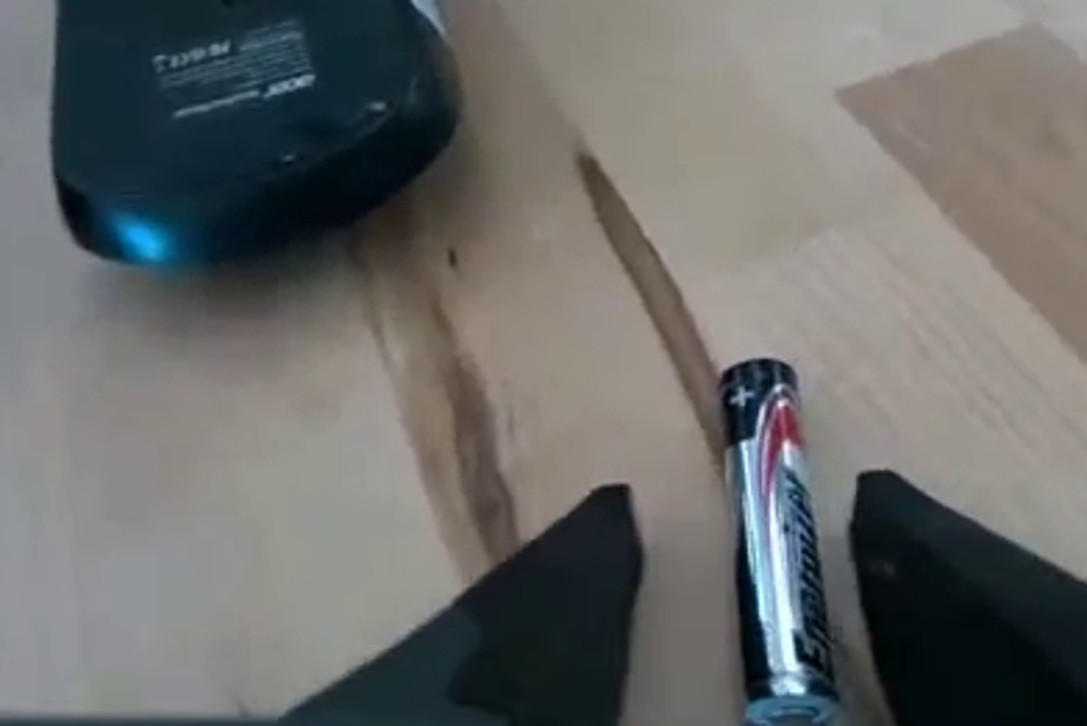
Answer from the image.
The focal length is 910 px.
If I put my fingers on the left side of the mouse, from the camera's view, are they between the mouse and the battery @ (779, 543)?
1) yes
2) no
2

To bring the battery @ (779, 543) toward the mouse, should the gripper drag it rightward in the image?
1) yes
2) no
2

